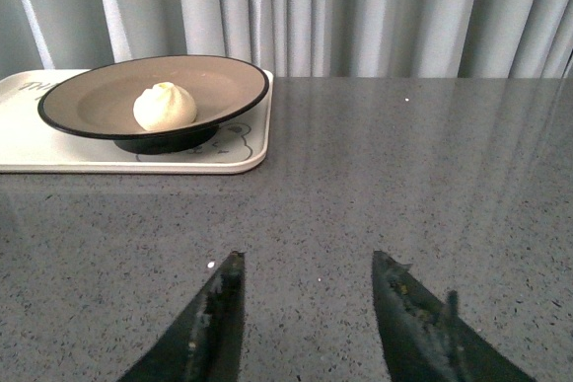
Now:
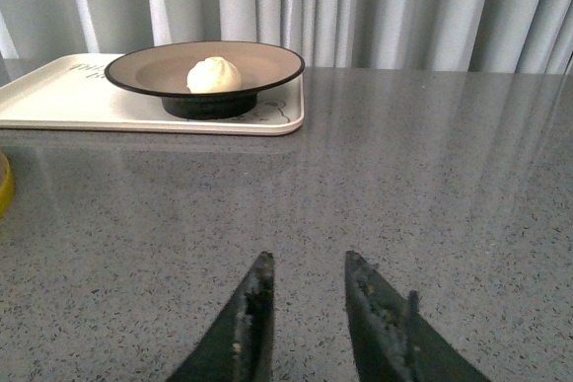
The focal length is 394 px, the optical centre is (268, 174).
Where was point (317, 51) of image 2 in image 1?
[291, 59]
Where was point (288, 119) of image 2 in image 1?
[250, 151]
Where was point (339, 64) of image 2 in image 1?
[316, 73]
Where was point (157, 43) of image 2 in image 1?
[115, 58]
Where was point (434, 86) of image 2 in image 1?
[419, 98]
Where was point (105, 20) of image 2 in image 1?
[57, 32]
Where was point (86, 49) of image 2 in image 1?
[41, 64]
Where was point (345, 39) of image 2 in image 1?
[322, 46]
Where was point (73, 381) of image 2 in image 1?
out of view
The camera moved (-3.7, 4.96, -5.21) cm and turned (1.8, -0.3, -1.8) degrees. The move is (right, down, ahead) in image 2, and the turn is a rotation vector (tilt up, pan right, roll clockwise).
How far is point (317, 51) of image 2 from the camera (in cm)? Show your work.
Same point in image 1: (291, 59)
Lens distortion: small
Corrected for the turn = (291, 59) rotated by (-1.8, 0.3, 1.8) degrees = (296, 73)
Disparity in y = 73 - 51 = 22 px
Pixels from centre = 73 - 174 = -101 px
Depth = (focal length * move down - pixels from centre * move ahead) / disparity = (394 * 4.96 - (-101) * (-5.21)) / 22 = (1954.24 - 526.21) / 22 = 1428.03 / 22 = 64.9 cm
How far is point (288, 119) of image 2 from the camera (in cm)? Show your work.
Same point in image 1: (250, 151)
Lens distortion: small
Corrected for the turn = (250, 151) rotated by (-1.8, 0.3, 1.8) degrees = (253, 163)
Disparity in y = 163 - 119 = 44 px
Pixels from centre = 163 - 174 = -11 px
Depth = (focal length * move down - pixels from centre * move ahead) / disparity = (394 * 4.96 - (-11) * (-5.21)) / 44 = (1954.24 - 57.31) / 44 = 1896.93 / 44 = 43.1 cm
